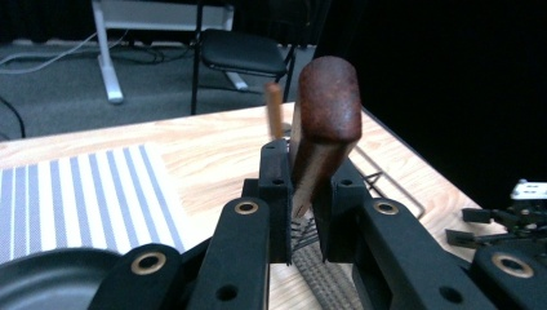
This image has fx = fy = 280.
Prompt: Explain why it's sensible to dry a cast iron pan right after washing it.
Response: Leftover water can make the iron rust.

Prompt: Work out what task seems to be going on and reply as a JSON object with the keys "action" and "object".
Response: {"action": "gripping", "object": "brown wooden handle"}

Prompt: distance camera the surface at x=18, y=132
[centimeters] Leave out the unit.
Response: 115.3

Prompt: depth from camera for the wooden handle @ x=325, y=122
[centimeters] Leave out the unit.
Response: 5.8

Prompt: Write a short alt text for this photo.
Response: Black gripper holding a wooden handle over a table

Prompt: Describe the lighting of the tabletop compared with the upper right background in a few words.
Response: Bright tabletop, nearly black background

